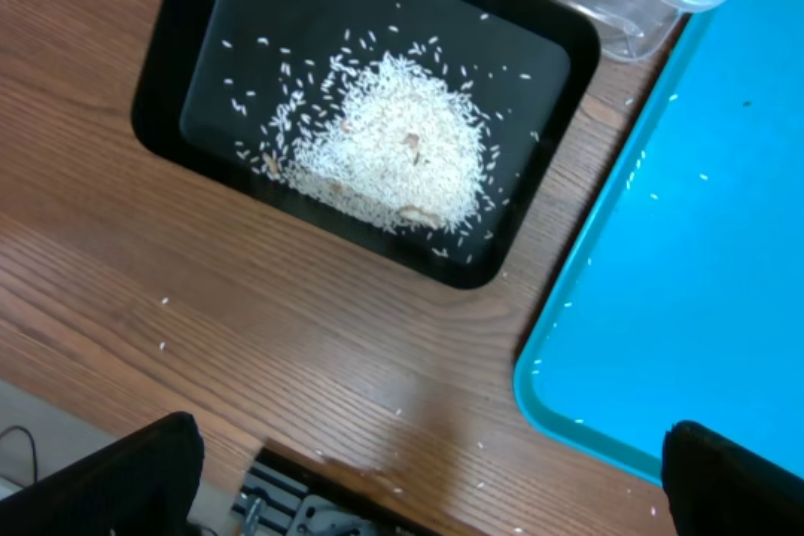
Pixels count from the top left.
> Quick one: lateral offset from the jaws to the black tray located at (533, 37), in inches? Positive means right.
+2.6
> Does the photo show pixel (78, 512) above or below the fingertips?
below
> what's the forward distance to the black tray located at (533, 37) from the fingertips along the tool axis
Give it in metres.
0.288
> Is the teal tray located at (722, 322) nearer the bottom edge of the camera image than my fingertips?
no
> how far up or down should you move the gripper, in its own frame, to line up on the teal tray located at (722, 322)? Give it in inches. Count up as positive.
-4.6
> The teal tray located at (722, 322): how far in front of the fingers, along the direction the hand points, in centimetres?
22.8
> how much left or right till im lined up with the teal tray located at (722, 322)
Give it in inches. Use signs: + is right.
+8.3
